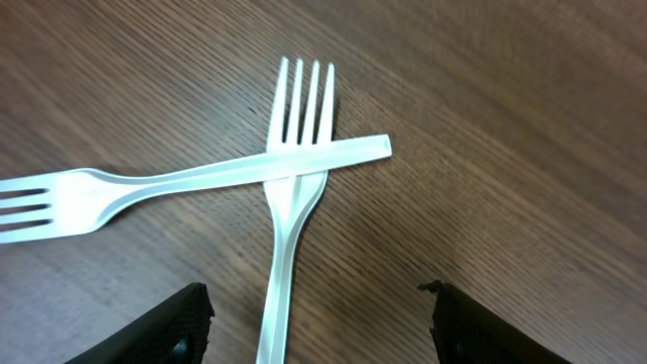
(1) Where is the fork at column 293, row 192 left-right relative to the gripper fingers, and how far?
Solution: Left 12mm.
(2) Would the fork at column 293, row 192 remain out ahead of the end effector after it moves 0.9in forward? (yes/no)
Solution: Yes.
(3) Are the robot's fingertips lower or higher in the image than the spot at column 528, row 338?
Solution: Higher.
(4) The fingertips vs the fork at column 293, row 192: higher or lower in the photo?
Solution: Lower.
